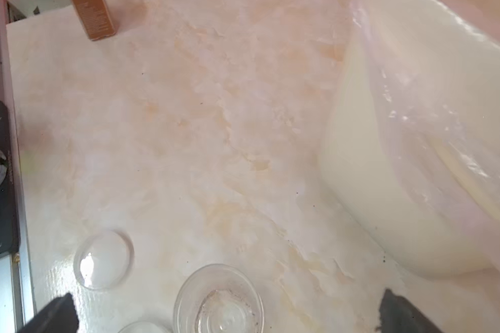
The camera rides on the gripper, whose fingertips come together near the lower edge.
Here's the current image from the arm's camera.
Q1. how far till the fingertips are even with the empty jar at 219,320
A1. 0.156 m

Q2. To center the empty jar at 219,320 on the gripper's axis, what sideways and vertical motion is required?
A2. 0.008 m to the left, then 0.221 m down

